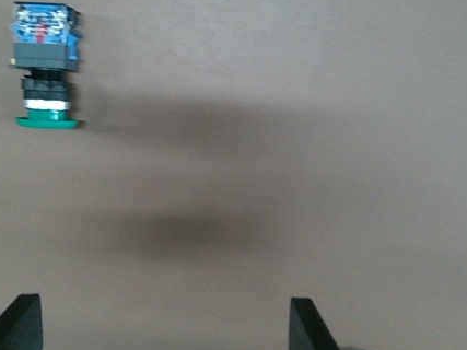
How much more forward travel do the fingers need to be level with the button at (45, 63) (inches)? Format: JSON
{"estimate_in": 4.4}
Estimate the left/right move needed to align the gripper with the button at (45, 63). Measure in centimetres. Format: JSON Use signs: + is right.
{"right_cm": -8.3}
